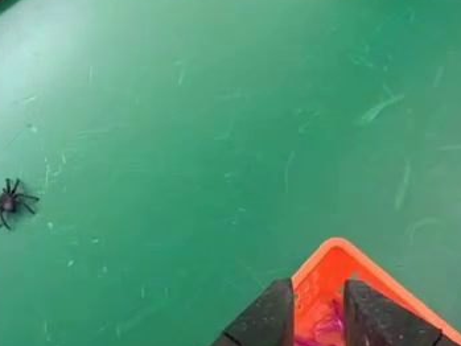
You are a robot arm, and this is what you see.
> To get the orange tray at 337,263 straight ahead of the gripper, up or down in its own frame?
Move the gripper down.
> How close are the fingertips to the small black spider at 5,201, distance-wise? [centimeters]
That's about 24.6cm.
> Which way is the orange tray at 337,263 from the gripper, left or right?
Right, I think.
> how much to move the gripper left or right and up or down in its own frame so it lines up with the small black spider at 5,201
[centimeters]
Go 18.5cm to the left and 2.4cm down.
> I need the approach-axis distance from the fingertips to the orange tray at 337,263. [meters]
Looks like 0.099m.
